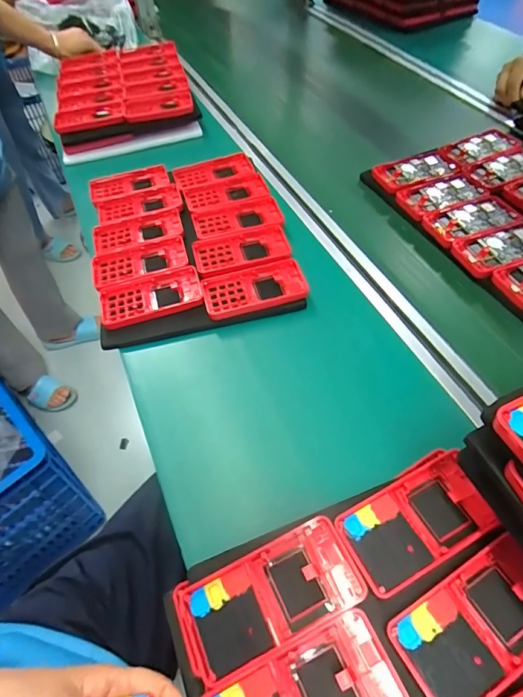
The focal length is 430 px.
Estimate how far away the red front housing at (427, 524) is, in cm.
32.8
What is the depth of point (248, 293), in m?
0.520
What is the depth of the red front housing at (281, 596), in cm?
30.5
